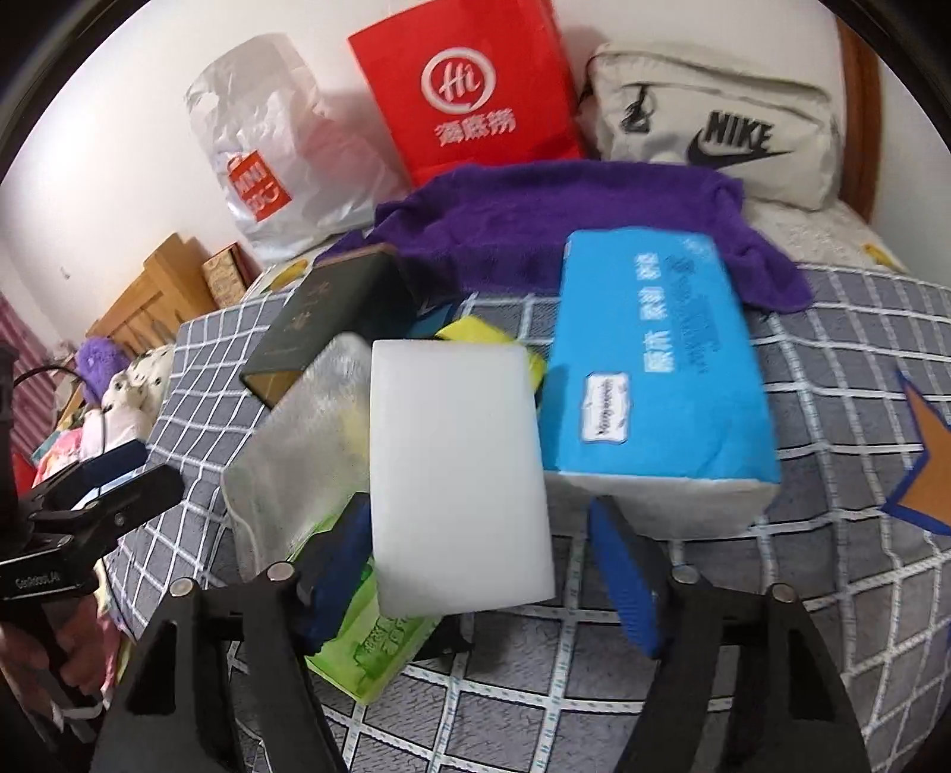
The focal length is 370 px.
In a left-right mirrored copy of the photo, which side of the white sponge block @ <457, 478> is the blue tissue pack @ <655, 414> on, left or right?

left

The arm must reach the blue tissue pack @ <655, 414>, starting from the white sponge block @ <457, 478>; which direction across the image is that, left or right?

right

